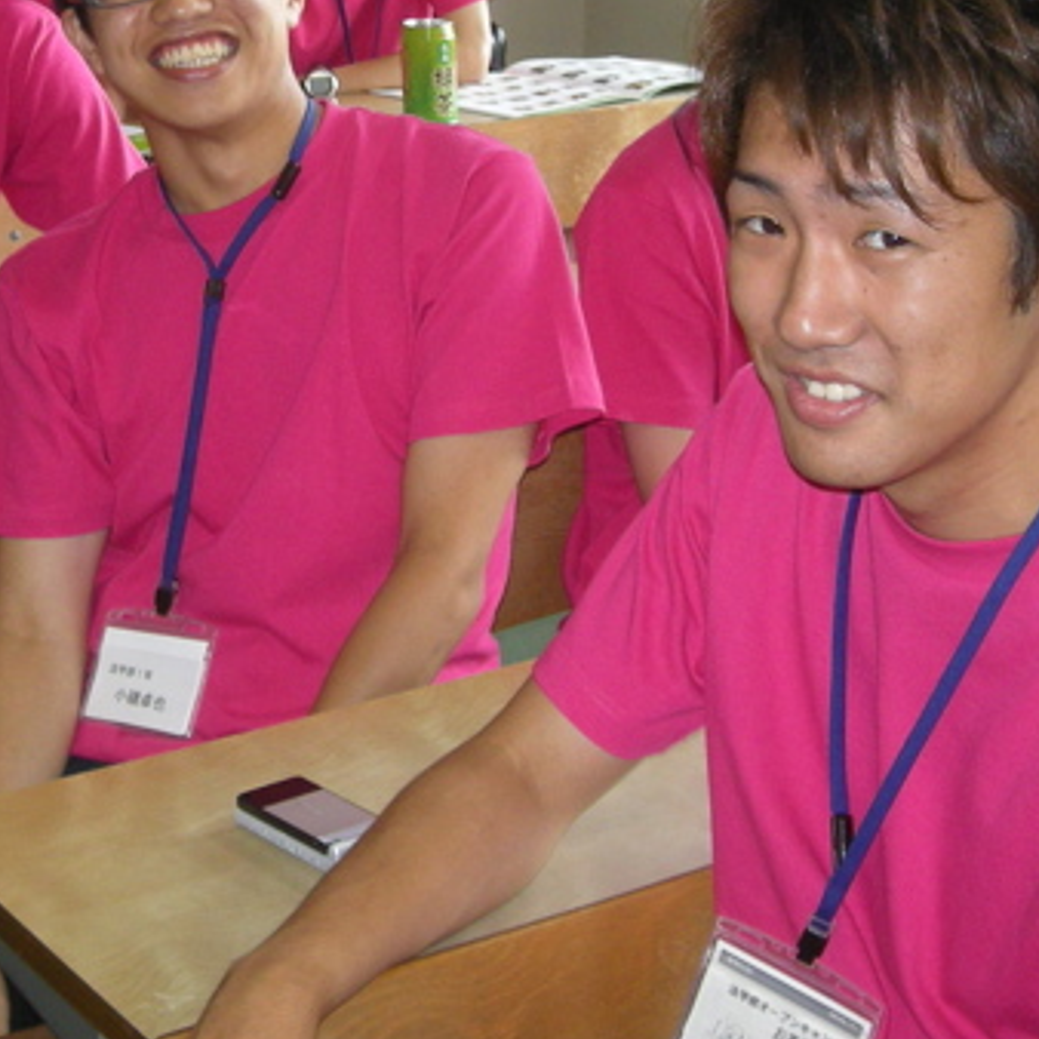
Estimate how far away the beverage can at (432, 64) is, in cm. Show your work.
Edges: (428, 17), (430, 122)
Physical size ≈ 13.1 cm
Size in the image = √((430 − 428)² + (122 − 17)²) = 105 px
Focal length ≈ 2650 px
Distance = focal length × physical size ÷ size in the image = 2650 × 13.1 ÷ 105 = 330.6 cm
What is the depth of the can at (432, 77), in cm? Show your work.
Edges: (428, 17), (430, 122)
Physical size ≈ 13.1 cm
Size in the image = √((430 − 428)² + (122 − 17)²) = 105 px
Distance = focal length × physical size ÷ size in the image = 2650 × 13.1 ÷ 105 = 330.6 cm
